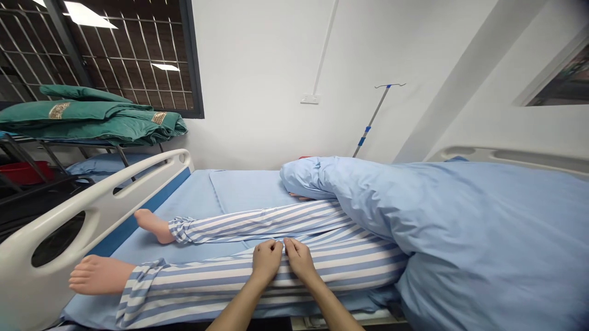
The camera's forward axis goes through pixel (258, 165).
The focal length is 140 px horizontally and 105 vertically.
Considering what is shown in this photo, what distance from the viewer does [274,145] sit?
1392mm

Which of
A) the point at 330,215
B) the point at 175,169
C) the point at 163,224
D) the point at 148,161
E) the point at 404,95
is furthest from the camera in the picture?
the point at 404,95

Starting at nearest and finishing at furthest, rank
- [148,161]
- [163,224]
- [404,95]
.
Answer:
[163,224]
[148,161]
[404,95]

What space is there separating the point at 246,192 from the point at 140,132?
33.87 inches

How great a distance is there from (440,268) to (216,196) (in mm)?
766

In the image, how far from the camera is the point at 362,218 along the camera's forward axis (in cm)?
44.2

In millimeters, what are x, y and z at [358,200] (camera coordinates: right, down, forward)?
(314, 147, 447)

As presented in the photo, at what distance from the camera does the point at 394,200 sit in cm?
36.5

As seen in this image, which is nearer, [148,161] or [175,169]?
[148,161]

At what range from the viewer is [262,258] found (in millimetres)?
330

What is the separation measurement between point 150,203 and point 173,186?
19.2cm

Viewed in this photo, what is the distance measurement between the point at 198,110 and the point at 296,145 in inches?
39.83

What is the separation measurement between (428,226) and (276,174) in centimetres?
80.8

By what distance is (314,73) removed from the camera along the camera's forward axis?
45.89 inches

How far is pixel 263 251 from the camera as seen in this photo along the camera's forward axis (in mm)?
341

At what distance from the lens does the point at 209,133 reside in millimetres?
1398

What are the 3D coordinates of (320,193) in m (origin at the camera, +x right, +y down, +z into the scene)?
(0.293, 0.178, 0.664)

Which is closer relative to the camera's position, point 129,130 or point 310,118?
point 129,130

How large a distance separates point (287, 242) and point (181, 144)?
4.962ft

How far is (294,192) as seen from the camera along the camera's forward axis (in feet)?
2.65

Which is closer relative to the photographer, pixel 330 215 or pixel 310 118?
pixel 330 215

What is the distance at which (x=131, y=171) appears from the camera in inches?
20.72

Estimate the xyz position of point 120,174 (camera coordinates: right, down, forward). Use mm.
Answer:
(-475, 42, 495)
